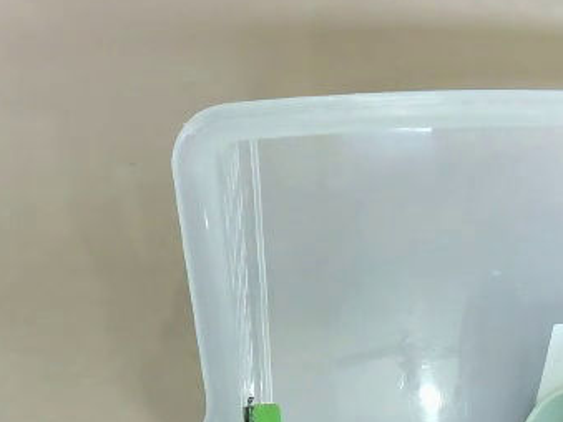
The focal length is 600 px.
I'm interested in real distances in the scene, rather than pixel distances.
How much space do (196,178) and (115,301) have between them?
0.112 meters

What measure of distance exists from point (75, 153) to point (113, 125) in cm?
1.7

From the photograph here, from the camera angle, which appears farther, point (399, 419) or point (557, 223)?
point (399, 419)

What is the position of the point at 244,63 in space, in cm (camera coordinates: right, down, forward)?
(-1.1, -4.6, 18.4)

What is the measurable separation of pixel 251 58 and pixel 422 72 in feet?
0.177

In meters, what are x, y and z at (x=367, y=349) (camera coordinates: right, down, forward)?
(0.032, 0.050, 0.214)

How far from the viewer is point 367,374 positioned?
0.712 feet

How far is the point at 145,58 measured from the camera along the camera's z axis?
184mm

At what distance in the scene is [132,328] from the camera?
21.4cm

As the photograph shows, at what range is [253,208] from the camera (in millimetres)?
194

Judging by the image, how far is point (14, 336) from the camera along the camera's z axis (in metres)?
0.216

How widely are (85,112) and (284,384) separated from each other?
0.396 ft

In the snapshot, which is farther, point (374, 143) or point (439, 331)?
point (439, 331)

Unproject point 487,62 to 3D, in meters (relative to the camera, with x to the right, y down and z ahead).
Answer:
(0.067, -0.048, 0.183)

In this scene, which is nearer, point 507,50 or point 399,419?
point 507,50

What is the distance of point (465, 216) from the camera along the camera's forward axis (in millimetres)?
200

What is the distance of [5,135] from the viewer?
19.1 cm

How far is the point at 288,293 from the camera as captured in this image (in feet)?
0.673

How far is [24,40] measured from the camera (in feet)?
0.593

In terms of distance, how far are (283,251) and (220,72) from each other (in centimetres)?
6.2

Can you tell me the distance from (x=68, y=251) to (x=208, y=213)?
0.108 m
